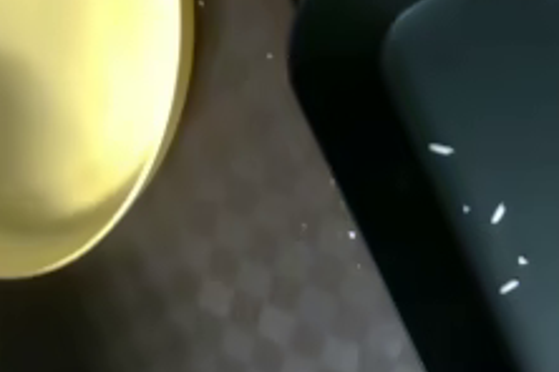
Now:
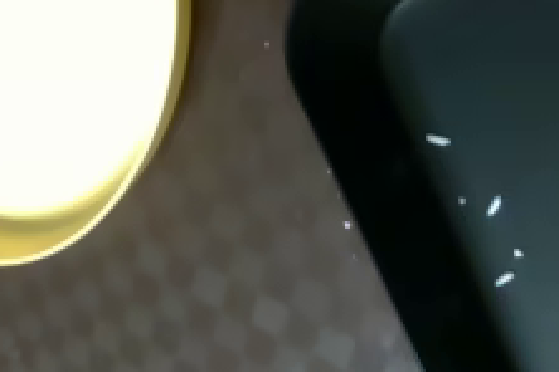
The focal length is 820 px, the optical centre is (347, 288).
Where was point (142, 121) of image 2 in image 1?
[147, 131]
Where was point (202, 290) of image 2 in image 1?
[209, 300]
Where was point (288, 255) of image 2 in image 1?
[293, 265]
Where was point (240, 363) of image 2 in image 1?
out of view
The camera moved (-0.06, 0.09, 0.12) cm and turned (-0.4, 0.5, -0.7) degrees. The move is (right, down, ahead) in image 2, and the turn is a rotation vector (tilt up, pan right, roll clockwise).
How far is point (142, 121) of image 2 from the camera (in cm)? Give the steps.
Match in image 1: (147, 131)
Lens distortion: small
Without the rotation = (147, 131) rotated by (0.4, -0.5, 0.7) degrees = (141, 122)
Disparity in x = 141 - 142 = -1 px, too small to triangulate
Estimated depth ~ 27.7 cm
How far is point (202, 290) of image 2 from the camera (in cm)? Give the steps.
Match in image 1: (209, 300)
Lens distortion: small
Without the rotation = (209, 300) rotated by (0.4, -0.5, 0.7) degrees = (202, 293)
Disparity in y = 293 - 290 = 3 px, too small to triangulate
Estimated depth ~ 28.6 cm
